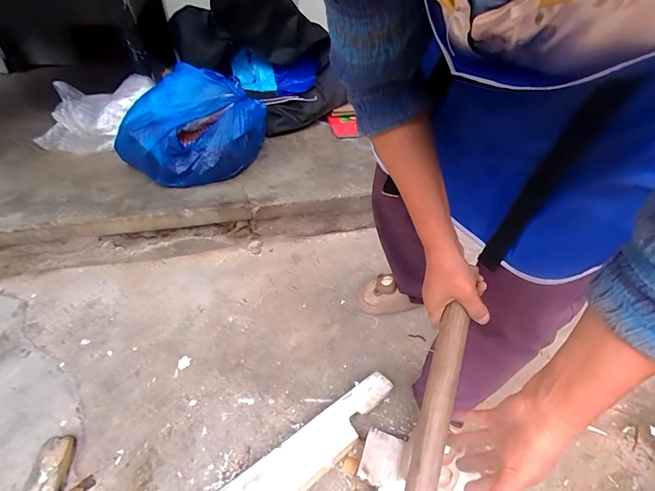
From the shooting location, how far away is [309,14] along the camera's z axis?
1.459m

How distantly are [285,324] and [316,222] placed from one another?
1.172ft

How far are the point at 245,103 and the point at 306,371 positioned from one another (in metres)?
0.755

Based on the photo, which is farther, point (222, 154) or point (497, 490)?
point (222, 154)

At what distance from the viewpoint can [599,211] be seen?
0.405 m

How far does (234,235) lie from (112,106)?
0.575 m

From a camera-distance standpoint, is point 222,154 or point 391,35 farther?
point 222,154

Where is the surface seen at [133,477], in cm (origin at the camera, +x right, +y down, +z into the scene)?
(-37.1, 44.5, 67.6)

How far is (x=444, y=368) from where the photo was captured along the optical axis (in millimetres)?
412

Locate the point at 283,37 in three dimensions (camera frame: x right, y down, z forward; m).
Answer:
(-0.173, -0.818, 1.392)

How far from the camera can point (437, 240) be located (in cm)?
39.9

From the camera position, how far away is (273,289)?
1.019 metres

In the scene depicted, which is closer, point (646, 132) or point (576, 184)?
point (646, 132)

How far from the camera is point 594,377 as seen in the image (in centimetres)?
29.9

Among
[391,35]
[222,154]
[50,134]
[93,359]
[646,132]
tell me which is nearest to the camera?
[391,35]

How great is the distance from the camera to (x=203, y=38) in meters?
1.341

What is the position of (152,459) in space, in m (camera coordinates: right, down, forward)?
(-0.348, 0.425, 0.701)

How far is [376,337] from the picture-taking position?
933 millimetres

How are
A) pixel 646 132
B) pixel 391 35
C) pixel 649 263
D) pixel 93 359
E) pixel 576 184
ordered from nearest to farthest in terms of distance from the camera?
pixel 649 263, pixel 391 35, pixel 646 132, pixel 576 184, pixel 93 359

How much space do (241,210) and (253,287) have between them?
0.227 m

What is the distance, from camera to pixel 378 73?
343mm

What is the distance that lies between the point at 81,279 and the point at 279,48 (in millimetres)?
1098

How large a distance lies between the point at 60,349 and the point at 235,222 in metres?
0.544
